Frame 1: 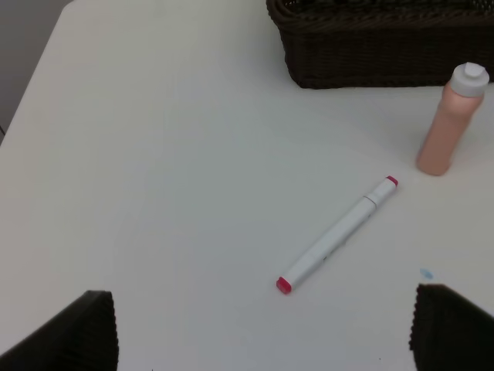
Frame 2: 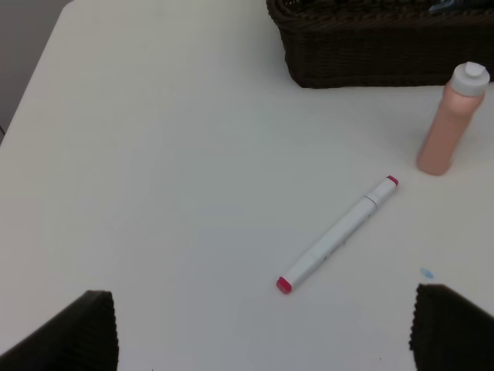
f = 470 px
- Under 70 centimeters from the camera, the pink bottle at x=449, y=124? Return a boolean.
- True
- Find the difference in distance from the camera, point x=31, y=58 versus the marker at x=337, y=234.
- Point x=31, y=58 is farther by 45.3 centimeters.
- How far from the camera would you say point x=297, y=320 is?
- 35.1 centimeters.
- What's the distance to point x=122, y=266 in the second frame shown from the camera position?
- I'd say 38.5 centimeters.
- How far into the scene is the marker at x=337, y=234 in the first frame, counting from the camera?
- It's roughly 38.4 centimeters from the lens.
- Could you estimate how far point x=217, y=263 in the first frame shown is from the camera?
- Approximately 38.4 centimeters.
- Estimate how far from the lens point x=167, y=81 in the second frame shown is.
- Its depth is about 53.0 centimeters.
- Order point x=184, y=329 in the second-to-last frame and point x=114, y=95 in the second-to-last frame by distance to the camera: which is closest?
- I'd say point x=184, y=329 in the second-to-last frame.
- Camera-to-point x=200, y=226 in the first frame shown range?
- The camera is 40.7 centimeters from point x=200, y=226 in the first frame shown.
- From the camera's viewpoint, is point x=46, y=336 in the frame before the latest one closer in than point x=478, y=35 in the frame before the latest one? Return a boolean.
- True
